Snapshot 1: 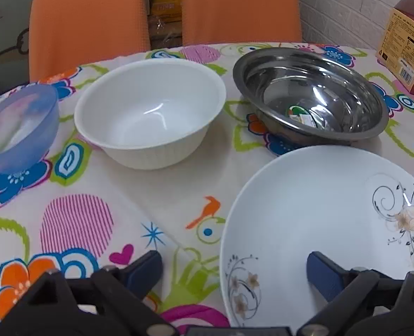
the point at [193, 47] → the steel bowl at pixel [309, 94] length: 18.9 cm
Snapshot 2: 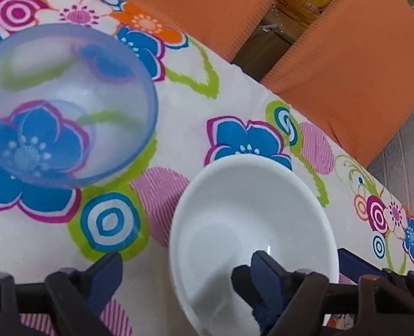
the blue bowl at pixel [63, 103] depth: 18.1 cm
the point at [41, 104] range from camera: 17.3 cm
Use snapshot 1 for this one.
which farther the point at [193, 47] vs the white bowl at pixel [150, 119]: the point at [193, 47]
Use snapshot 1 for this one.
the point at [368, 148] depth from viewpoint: 22.6 cm
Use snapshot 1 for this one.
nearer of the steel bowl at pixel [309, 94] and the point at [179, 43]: the steel bowl at pixel [309, 94]
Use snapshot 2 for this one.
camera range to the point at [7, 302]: 6.6 cm
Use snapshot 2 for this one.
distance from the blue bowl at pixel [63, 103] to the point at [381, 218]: 35.1 cm
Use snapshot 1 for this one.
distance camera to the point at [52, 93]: 21.0 cm
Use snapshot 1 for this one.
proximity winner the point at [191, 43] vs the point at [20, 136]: the point at [20, 136]
